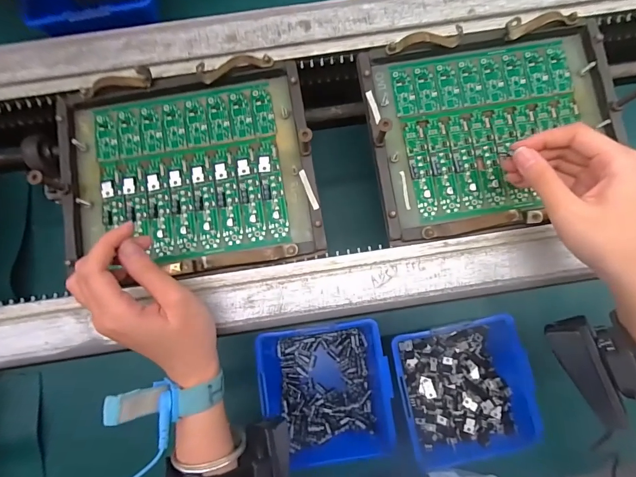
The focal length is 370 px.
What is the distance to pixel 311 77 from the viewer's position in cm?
37.7

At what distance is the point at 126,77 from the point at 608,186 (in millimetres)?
387

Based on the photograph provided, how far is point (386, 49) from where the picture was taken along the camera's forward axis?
1.087 ft

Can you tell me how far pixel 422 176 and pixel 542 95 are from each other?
13.7 centimetres

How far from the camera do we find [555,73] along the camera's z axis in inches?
13.42

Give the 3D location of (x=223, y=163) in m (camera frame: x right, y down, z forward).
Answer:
(-0.085, -0.067, 0.331)

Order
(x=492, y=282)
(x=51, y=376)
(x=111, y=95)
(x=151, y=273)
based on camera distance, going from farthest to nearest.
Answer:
(x=51, y=376) > (x=111, y=95) > (x=492, y=282) > (x=151, y=273)

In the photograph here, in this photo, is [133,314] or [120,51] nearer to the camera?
[133,314]

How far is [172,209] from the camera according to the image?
1.070 ft

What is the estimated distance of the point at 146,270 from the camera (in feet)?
0.85

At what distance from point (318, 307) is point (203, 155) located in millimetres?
172

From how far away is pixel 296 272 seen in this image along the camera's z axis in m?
0.31

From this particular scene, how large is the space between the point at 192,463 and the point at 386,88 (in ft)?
1.14

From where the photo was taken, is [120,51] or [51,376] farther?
[51,376]

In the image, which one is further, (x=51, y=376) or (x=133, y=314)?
(x=51, y=376)

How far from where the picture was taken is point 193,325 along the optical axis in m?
0.26

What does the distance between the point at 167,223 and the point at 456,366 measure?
0.33 m

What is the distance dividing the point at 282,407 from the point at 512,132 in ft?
1.15

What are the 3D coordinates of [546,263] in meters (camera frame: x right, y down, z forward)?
(0.191, 0.021, 0.307)

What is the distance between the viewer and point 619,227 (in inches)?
9.25

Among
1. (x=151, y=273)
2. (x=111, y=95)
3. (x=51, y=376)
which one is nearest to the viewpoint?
(x=151, y=273)

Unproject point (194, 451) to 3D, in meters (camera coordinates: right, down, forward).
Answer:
(-0.089, 0.154, 0.266)

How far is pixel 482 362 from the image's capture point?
38.4 cm
